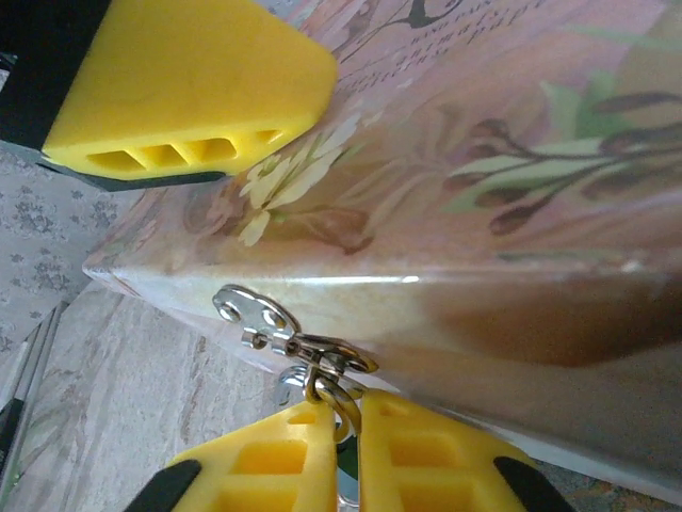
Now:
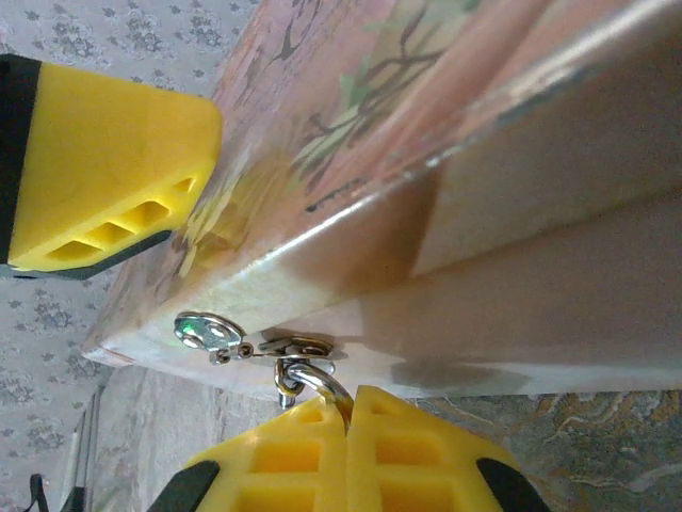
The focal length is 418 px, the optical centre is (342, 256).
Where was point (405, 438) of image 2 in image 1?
moved
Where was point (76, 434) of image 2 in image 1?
[26, 344]
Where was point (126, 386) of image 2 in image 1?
[93, 310]
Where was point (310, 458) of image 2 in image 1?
moved
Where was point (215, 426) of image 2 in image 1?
[188, 384]
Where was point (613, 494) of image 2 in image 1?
out of view
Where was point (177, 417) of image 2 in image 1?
[145, 361]
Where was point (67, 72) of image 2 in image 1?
out of view
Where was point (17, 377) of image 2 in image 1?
out of view
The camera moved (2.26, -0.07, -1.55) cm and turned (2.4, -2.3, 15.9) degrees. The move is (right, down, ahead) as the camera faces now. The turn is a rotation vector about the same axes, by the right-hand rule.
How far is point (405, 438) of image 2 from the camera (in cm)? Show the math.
In image 1: it moved, so can't triangulate
Estimated depth ≈ 7.2 cm
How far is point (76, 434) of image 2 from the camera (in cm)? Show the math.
In image 1: (26, 344)
Lens distortion: small
With the camera's turn undone = (26, 344) rotated by (-2.4, 2.3, -15.9) degrees = (85, 440)
Parallax in x = 85 - 76 = 9 px, too small to triangulate
Estimated depth ≈ 59.5 cm
